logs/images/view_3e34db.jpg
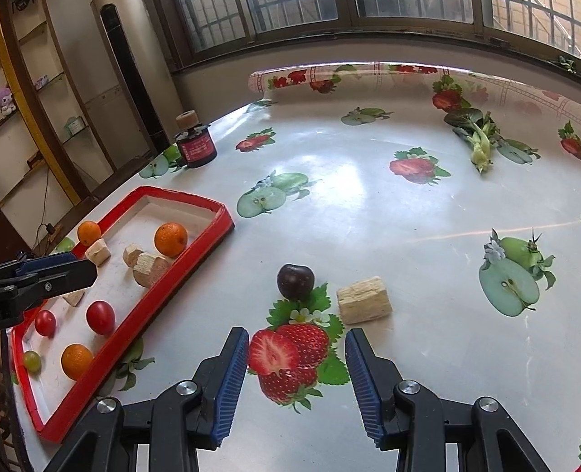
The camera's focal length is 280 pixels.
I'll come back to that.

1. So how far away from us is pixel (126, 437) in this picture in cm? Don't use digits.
Six centimetres
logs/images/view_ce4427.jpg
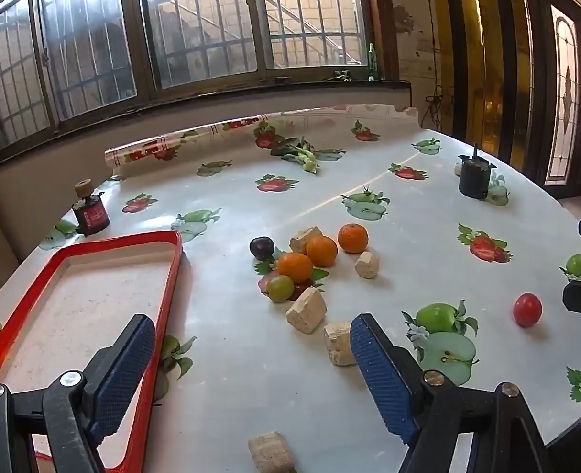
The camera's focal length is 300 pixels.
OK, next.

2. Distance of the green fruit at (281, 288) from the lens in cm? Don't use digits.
Twenty-eight centimetres
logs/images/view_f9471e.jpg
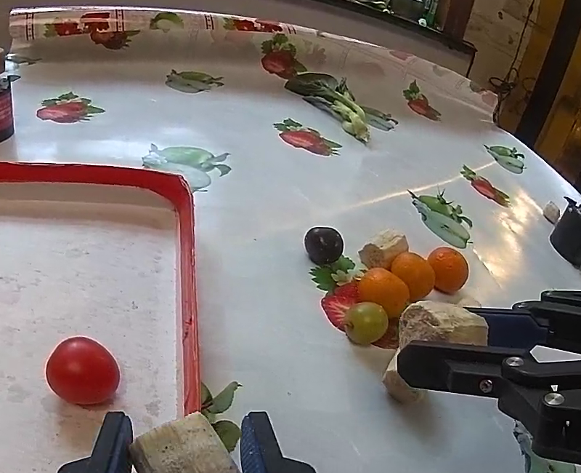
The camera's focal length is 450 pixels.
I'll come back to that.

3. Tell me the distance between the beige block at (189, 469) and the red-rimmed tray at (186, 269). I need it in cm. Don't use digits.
Seventeen centimetres
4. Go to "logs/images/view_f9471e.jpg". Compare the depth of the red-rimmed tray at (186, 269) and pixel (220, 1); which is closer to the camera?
The red-rimmed tray at (186, 269)
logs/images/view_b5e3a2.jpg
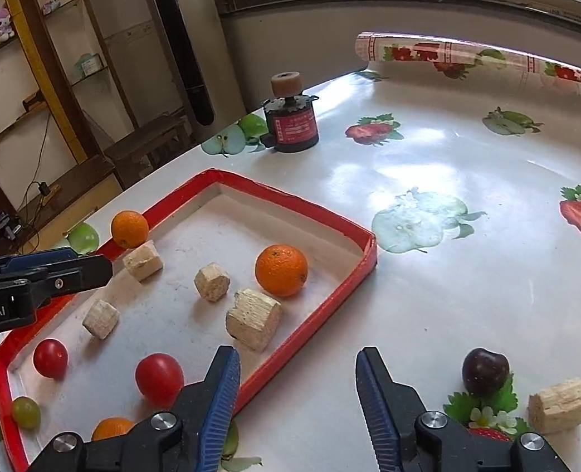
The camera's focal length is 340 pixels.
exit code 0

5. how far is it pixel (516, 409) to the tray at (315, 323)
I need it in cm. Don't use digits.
Thirteen centimetres
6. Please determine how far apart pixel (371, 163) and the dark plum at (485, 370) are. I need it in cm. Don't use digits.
Twenty-five centimetres
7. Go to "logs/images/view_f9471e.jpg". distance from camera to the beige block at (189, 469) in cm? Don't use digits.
Nine centimetres
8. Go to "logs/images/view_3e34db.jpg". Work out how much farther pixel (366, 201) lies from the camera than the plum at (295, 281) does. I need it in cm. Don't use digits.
Eight centimetres
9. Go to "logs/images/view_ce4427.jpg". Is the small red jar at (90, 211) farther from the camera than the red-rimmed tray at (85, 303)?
Yes
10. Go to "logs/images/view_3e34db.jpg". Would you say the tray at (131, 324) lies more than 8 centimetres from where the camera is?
Yes
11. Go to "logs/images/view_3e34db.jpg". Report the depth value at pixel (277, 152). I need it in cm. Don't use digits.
Forty-one centimetres
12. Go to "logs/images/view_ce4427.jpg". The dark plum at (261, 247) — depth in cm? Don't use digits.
Thirty-four centimetres
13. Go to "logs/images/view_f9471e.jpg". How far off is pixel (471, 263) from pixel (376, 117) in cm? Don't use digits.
Thirty-three centimetres
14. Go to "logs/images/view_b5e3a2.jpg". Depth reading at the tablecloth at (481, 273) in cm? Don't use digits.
Twenty-two centimetres
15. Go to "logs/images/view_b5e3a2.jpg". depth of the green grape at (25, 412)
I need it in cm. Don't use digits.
Eighteen centimetres
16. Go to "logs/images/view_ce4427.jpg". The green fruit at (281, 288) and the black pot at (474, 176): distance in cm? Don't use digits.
Thirty-nine centimetres
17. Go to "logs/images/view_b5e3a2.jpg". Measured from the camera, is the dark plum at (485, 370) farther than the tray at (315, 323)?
No
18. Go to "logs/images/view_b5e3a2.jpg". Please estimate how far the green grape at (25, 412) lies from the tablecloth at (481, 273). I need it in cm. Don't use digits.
Thirty-six centimetres
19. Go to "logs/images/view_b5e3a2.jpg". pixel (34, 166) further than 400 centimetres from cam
No
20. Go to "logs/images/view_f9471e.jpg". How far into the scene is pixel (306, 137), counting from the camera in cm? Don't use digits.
Fifty-two centimetres
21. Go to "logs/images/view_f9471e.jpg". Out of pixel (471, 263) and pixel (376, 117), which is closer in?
Pixel (471, 263)
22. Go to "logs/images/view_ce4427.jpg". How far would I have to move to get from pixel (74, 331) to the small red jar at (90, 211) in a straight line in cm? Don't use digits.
Twenty-six centimetres
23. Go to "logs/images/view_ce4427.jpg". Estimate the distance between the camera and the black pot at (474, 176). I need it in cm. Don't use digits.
Forty-three centimetres
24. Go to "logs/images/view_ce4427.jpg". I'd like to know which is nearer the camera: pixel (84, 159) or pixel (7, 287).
Pixel (7, 287)
